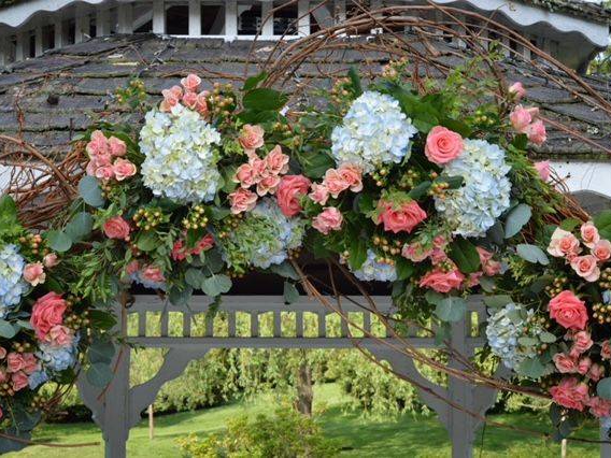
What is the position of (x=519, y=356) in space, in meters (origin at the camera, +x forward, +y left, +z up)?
(2.95, -0.64, -0.38)

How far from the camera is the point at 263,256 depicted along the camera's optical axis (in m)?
2.85

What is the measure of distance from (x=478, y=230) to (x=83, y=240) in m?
1.16

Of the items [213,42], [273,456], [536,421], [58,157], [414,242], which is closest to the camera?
[414,242]

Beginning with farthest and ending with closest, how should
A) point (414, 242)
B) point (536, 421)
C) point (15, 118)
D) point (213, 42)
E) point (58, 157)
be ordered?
point (536, 421) → point (213, 42) → point (15, 118) → point (58, 157) → point (414, 242)

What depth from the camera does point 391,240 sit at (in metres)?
2.74

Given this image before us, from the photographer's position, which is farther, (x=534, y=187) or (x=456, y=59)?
(x=456, y=59)

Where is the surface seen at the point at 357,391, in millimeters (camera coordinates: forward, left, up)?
(22122, -1173, -3662)

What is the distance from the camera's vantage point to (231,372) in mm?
20441

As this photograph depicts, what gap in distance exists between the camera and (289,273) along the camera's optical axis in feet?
9.55

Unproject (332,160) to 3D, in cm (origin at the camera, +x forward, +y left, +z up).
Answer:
(278, -8, 19)

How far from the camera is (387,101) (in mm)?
2660

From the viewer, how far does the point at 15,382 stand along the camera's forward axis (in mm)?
2986

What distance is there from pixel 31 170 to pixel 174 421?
2341cm

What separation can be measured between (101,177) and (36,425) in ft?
3.07

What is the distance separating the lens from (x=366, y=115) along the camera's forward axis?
2631 mm

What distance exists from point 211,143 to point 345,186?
1.31 feet

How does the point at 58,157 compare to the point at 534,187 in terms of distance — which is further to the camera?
the point at 58,157

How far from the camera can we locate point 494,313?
9.84 ft

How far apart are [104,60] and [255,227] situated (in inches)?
127

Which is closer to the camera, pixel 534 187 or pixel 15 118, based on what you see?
pixel 534 187

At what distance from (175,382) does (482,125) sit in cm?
2054

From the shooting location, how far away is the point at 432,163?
271cm
